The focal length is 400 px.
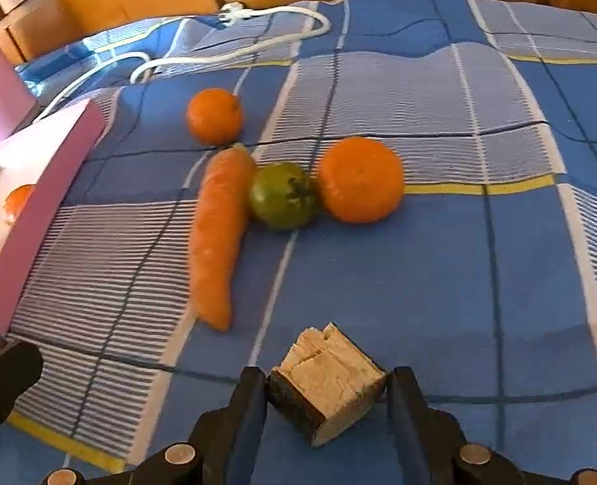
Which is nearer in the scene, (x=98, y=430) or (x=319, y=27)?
(x=98, y=430)

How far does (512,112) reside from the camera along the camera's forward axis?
0.686ft

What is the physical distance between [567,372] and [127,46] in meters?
0.573

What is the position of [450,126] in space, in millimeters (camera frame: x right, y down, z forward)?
(88, -70, 220)

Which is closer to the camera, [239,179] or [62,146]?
[239,179]

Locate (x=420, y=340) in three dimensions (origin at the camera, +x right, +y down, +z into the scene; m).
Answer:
(0.045, 0.036, 0.141)

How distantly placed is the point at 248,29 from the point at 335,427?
38.5cm

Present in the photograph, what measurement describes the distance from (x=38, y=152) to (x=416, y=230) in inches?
14.45

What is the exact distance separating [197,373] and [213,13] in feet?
1.509

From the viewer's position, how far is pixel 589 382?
4.06 inches

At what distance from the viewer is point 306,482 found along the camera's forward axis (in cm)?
11.5

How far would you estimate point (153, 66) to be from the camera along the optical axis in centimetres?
32.9

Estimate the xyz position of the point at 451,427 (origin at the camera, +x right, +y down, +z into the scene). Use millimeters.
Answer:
(36, 43, 82)

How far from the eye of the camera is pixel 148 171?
0.865 feet

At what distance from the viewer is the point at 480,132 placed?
0.688 ft

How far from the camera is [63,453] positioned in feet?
0.458

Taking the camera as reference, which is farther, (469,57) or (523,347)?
(469,57)

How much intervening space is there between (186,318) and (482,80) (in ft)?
0.762

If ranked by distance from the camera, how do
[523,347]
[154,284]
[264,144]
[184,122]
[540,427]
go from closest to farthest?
[540,427], [523,347], [154,284], [264,144], [184,122]

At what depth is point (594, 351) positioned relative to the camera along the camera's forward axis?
11.0 centimetres

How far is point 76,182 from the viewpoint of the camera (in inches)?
11.21

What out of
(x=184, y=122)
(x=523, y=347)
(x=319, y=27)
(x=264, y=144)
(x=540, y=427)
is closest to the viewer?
(x=540, y=427)

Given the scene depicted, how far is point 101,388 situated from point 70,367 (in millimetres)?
27
